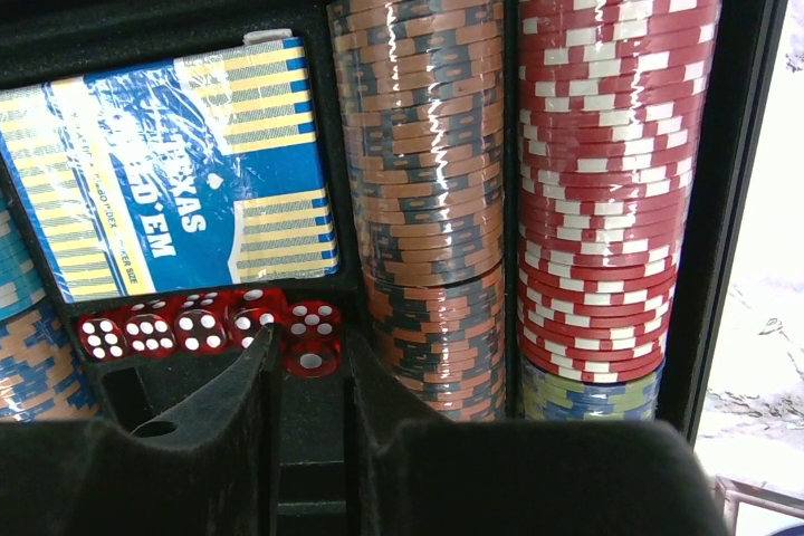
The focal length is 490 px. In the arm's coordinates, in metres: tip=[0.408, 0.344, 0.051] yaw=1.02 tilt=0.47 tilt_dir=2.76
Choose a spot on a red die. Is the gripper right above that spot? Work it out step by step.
Red die: pixel (312, 324)
Where the gripper would land: (316, 331)
Gap right in the image ≈ -0.001 m
Gap up in the image ≈ 0.003 m
Image right, in the arm's axes = (cos(yaw), sin(yaw)) = (cos(1.02), sin(1.02)) = (0.523, 0.852)
Image up, in the arm's axes = (-sin(yaw), cos(yaw)) = (-0.852, 0.523)
Move = gap right × image right + gap up × image up = -0.001 × (0.523, 0.852) + 0.003 × (-0.852, 0.523) = (-0.003, 0.001) m
Goal = tip + move = (0.408, 0.344) + (-0.003, 0.001) = (0.405, 0.345) m
Distance to move = √((-0.003)² + 0.001²) = 0.003 m
Lined up (within 0.02 m)? 0.003 < 0.02, so yes
